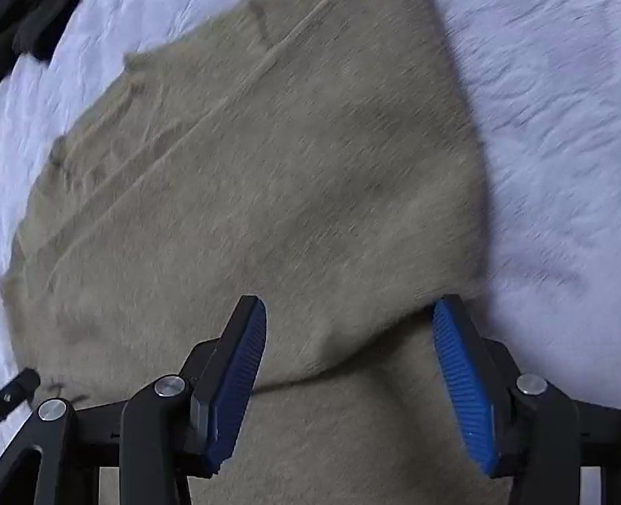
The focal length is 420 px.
Operator: please estimate depth for the point at (532, 219)
Answer in mm.
Robot: I'd say 120 mm.
Operator: I want the one farther from the camera, the point at (352, 126) or the point at (160, 138).
Robot: Probably the point at (160, 138).
Operator: Range to the point at (85, 91)? Answer in mm.
Robot: 304 mm from the camera.
Operator: Depth estimate for the point at (411, 326), please. Answer in mm.
Robot: Roughly 135 mm from the viewpoint.
Operator: What's the distance from my viewpoint to the point at (264, 221)? Answer in mm.
Robot: The point at (264, 221) sits about 170 mm away.
Operator: Report the depth value at the point at (523, 73). Answer in mm.
Robot: Maybe 121 mm.
